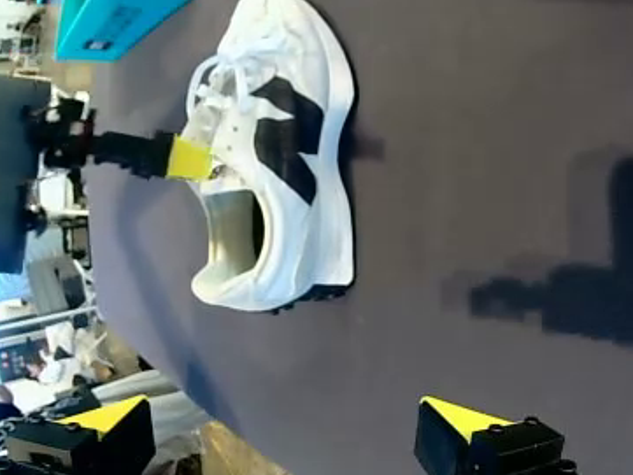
Operator: am i right that the spot at (170, 21) is further from camera than the spot at (279, 458)
A) No
B) Yes
Robot: B
Operator: How far does the camera sit from the spot at (430, 367)?
A) 5.4 inches
B) 10.6 inches
Robot: B
Operator: please estimate depth for the spot at (265, 149)
A) 5.6 inches
B) 9.8 inches
Robot: B
Operator: Could you tell me how far apart the spot at (430, 367) and the spot at (95, 326) really are?
A) 92.3 inches
B) 173.4 inches
Robot: B
